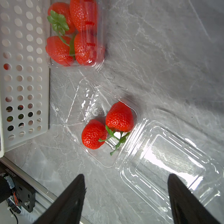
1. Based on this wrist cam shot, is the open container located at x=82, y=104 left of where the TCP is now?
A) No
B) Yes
B
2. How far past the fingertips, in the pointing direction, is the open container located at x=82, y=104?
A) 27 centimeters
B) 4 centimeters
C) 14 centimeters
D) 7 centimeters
C
